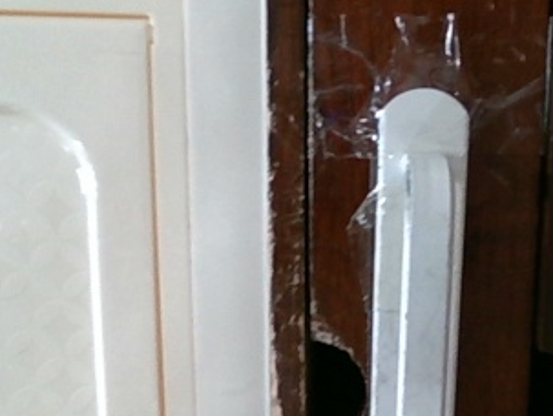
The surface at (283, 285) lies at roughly 250 mm from the camera.
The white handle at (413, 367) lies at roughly 215 mm from the camera.
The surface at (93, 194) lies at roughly 264 mm from the camera.
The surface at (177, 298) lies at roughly 265 mm from the camera.
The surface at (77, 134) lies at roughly 261 mm from the camera.
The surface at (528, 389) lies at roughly 246 mm from the camera.
